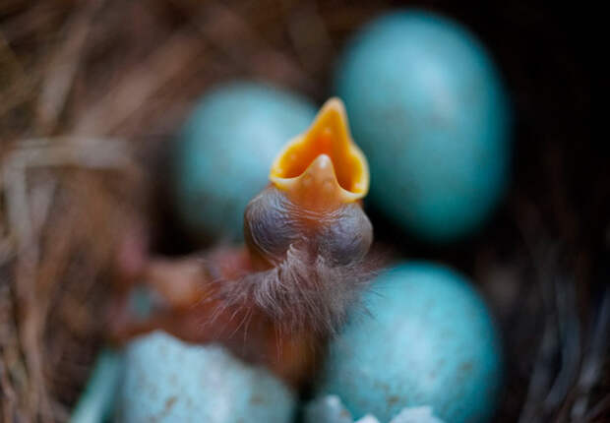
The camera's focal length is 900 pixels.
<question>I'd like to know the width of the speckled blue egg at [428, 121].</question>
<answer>18 mm</answer>
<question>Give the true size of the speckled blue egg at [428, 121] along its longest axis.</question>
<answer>28 mm</answer>
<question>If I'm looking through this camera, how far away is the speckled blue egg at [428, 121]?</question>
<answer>106 mm</answer>
